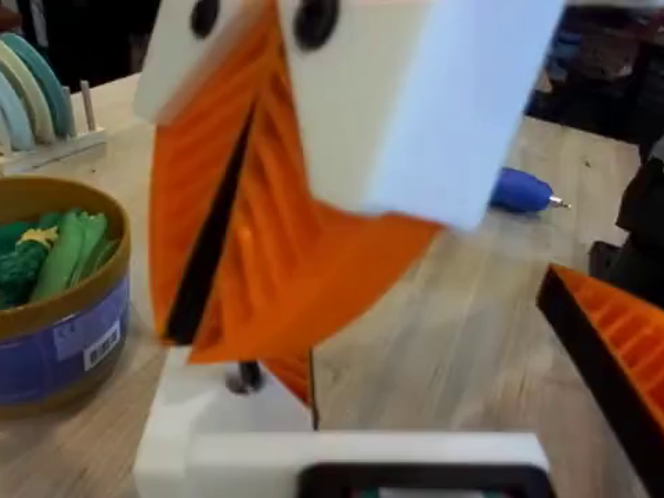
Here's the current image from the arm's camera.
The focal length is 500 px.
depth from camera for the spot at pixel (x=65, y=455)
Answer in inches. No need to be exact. 11
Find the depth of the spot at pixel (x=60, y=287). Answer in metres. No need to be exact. 0.27
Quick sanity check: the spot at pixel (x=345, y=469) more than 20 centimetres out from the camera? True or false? false
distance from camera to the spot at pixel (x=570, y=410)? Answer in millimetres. 371
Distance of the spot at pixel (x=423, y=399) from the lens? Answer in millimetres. 358
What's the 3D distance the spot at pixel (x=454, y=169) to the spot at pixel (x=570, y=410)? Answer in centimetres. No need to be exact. 34
